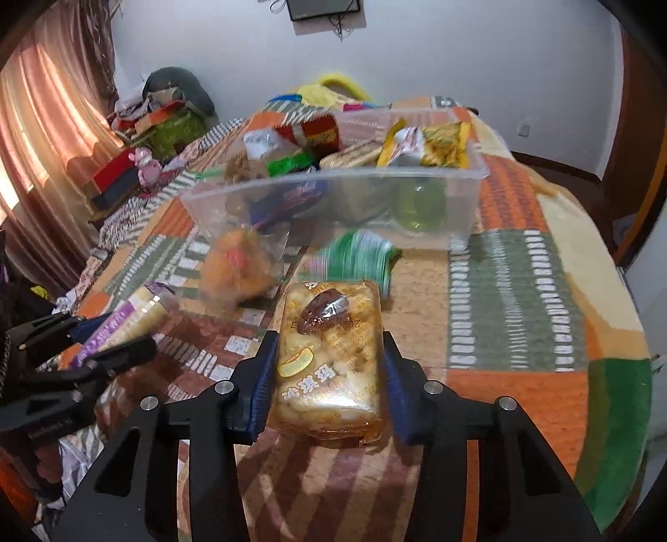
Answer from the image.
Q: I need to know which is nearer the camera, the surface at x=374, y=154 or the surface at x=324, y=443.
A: The surface at x=324, y=443.
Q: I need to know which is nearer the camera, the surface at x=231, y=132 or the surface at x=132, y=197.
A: The surface at x=231, y=132.
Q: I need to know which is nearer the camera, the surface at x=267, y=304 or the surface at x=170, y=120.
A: The surface at x=267, y=304.
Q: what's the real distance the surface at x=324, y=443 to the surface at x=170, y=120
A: Roughly 1.844m.
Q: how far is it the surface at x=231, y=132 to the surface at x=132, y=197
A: Roughly 0.570m.
